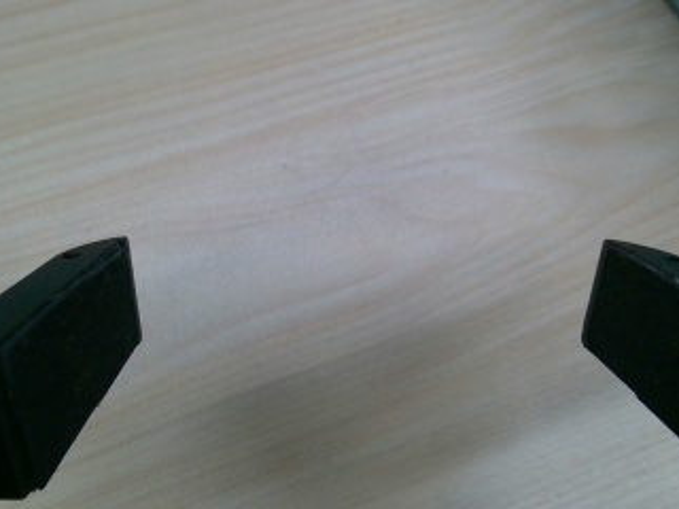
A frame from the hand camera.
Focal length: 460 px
[request] If I'm looking through this camera, how far away is the spot at pixel [145, 291]? I need it in m. Roughly is fine.
[reply] 0.14 metres.
[request] What depth does the camera see the spot at pixel [81, 30] at? I need it in m. Roughly is fine.
[reply] 0.17 metres.
[request] The spot at pixel [440, 71] and the spot at pixel [346, 454]: which is further from the camera?
[reply] The spot at pixel [440, 71].
[request] Based on this photo, what's the distance between the spot at pixel [482, 448] and the spot at pixel [81, 30]? I need it in m. Roughly is fine.
[reply] 0.19 metres.
